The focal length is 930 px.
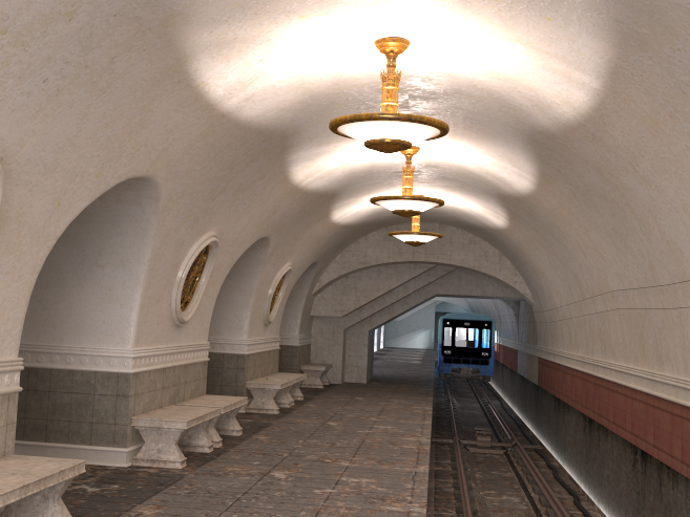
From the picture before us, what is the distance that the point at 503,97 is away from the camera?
29.5 ft

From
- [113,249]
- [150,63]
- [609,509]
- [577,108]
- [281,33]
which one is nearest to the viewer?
[150,63]

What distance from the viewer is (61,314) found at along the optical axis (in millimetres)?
9884

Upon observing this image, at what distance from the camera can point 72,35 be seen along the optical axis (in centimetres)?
556

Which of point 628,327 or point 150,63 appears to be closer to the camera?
point 150,63

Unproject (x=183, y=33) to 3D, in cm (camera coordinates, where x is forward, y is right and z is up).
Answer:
(648, -114, 159)

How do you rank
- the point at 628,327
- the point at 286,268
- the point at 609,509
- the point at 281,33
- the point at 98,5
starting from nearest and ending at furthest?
the point at 98,5 < the point at 281,33 < the point at 628,327 < the point at 609,509 < the point at 286,268

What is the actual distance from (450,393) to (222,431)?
21365mm

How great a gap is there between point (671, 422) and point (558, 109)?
359 centimetres

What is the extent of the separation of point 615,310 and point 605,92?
5.67 m

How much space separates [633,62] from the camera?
20.9 feet

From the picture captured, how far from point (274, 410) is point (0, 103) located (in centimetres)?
1080

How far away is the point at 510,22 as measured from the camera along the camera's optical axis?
270 inches

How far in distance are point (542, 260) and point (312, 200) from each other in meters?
4.87

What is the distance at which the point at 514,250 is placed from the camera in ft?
64.3

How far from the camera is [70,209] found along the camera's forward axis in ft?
23.9

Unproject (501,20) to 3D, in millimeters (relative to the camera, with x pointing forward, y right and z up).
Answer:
(6881, 1153, 1760)

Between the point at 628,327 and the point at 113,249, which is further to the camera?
the point at 628,327

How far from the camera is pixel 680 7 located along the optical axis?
5.23 m

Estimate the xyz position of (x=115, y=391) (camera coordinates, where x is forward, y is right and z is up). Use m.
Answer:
(9.77, -2.43, -1.41)

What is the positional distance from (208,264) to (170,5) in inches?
243

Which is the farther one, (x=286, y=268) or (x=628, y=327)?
(x=286, y=268)

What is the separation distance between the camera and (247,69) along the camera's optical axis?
7.78 meters
